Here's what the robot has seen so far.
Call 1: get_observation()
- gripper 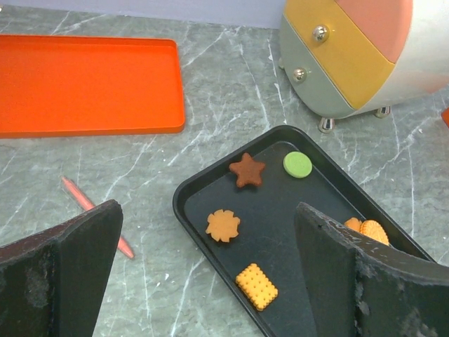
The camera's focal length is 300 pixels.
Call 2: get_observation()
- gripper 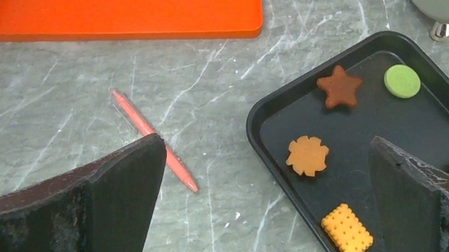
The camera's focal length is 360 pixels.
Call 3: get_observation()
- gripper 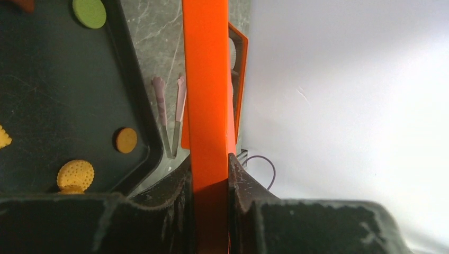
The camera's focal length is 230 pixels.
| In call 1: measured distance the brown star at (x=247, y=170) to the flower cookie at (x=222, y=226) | 9.0 cm. |
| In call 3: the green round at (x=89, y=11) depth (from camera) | 30.3 cm. |
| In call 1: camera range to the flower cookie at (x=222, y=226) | 38.8 cm. |
